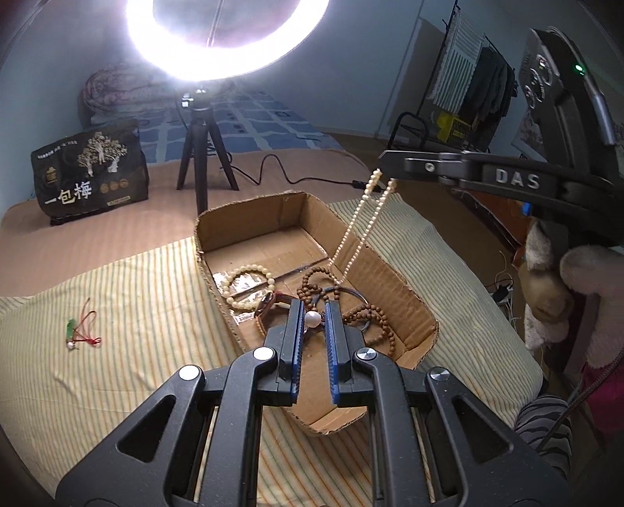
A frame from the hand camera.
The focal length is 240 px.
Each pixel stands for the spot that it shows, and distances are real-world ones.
Tell me the distance between the point at (295, 333) and the point at (313, 136). Tell me briefly. Answer: Around 758 millimetres, point to point.
Tell me the distance between the point at (234, 270) and the point at (189, 264). Tell me briefly. Answer: Around 63 millimetres, point to point.
Tell me the distance between the point at (292, 247) and the point at (289, 99). Tell me briefly. Answer: Around 1524 millimetres, point to point.
Determine the additional camera distance of the point at (313, 136) over the point at (189, 264). Tell me briefly. Answer: Close to 462 millimetres.
Measure how much further back the point at (244, 221) is relative to the point at (295, 333). Tell me briefly. Answer: Roughly 210 millimetres farther from the camera.
i need the depth for the point at (292, 247)
Tell me briefly. Answer: About 328 millimetres.
